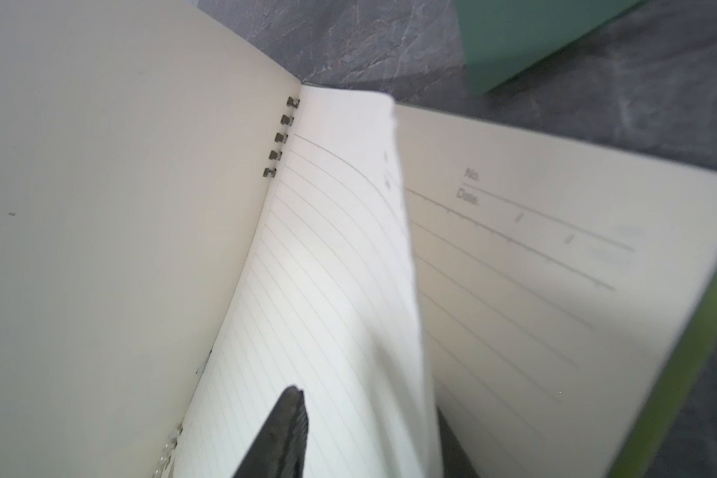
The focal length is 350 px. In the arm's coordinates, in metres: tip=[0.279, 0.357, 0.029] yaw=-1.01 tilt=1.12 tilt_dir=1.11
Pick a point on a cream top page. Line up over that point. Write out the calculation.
Cream top page: pixel (569, 240)
Going straight down, the gripper lands at: (396, 399)
Gap right in the image ~ 0.055 m
Gap up in the image ~ 0.034 m
Image right, in the arm's axes = (cos(yaw), sin(yaw)) = (cos(-1.01), sin(-1.01)) = (0.532, -0.847)
Image up, in the arm's axes = (-sin(yaw), cos(yaw)) = (0.847, 0.532)
Move = gap right * image right + gap up * image up = 0.055 * (0.532, -0.847) + 0.034 * (0.847, 0.532) = (0.058, -0.028) m
New position = tip + move = (0.279, 0.357) + (0.058, -0.028) = (0.337, 0.329) m
Distance to move = sqrt(0.058**2 + (-0.028)**2) = 0.064 m
Lined up before the move (within 0.02 m)? 0.064 >= 0.02, so no
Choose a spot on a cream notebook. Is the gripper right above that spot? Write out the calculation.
Cream notebook: pixel (163, 232)
Going straight down, the gripper lands at: (396, 399)
Gap right in the image ~ -0.087 m
Gap up in the image ~ 0.058 m
Image right, in the arm's axes = (cos(yaw), sin(yaw)) = (cos(-1.01), sin(-1.01)) = (0.532, -0.847)
Image up, in the arm's axes = (-sin(yaw), cos(yaw)) = (0.847, 0.532)
Move = gap right * image right + gap up * image up = -0.087 * (0.532, -0.847) + 0.058 * (0.847, 0.532) = (0.003, 0.105) m
New position = tip + move = (0.279, 0.357) + (0.003, 0.105) = (0.282, 0.462) m
Distance to move = sqrt(0.003**2 + 0.105**2) = 0.105 m
Lined up (within 0.02 m)? 0.105 >= 0.02, so no
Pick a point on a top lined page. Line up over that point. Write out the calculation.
Top lined page: pixel (321, 329)
Going straight down, the gripper lands at: (396, 399)
Gap right in the image ~ -0.037 m
Gap up in the image ~ 0.021 m
Image right, in the arm's axes = (cos(yaw), sin(yaw)) = (cos(-1.01), sin(-1.01)) = (0.532, -0.847)
Image up, in the arm's axes = (-sin(yaw), cos(yaw)) = (0.847, 0.532)
Move = gap right * image right + gap up * image up = -0.037 * (0.532, -0.847) + 0.021 * (0.847, 0.532) = (-0.002, 0.043) m
New position = tip + move = (0.279, 0.357) + (-0.002, 0.043) = (0.277, 0.400) m
Distance to move = sqrt((-0.002)**2 + 0.043**2) = 0.043 m
Lined up before the move (within 0.02 m)? 0.043 >= 0.02, so no
